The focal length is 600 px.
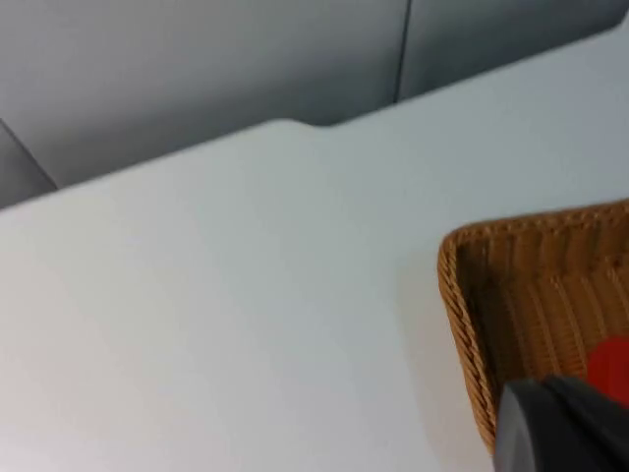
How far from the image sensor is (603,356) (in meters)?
0.48

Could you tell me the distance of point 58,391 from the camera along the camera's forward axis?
0.52 m

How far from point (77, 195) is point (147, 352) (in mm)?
187

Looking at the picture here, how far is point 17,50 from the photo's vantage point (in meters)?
0.52

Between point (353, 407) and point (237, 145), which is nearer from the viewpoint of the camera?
point (353, 407)

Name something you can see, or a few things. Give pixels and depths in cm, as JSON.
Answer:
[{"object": "basket", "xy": [531, 305], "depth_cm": 52.8}, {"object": "cube", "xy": [611, 366], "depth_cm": 47.1}]

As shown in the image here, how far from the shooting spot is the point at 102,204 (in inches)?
23.68

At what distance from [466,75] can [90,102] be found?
0.42 meters

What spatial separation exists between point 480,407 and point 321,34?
1.261ft

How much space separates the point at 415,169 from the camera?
59.9cm

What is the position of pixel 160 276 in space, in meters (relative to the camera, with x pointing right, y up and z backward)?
(-0.147, -0.028, -0.564)

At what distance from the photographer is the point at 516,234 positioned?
0.50 m

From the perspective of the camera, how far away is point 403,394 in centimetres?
50.8

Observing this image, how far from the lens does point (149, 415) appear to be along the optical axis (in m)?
0.51

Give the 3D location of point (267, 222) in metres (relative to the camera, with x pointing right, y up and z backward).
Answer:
(-0.049, 0.023, -0.583)

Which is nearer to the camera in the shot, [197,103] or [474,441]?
[474,441]

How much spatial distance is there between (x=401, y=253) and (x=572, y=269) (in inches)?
5.87
